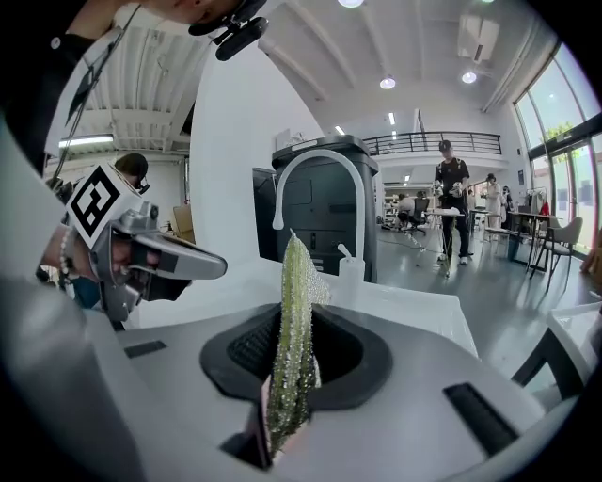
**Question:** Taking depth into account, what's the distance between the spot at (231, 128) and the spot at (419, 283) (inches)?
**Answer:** 72.3 in

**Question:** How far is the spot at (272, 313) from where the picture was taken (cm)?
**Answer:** 8.5 cm

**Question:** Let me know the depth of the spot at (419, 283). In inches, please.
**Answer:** 44.1 in

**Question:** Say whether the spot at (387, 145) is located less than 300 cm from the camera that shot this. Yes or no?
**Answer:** no

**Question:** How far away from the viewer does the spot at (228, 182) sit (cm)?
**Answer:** 51.6 cm

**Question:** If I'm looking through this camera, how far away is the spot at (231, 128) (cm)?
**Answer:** 48.3 cm

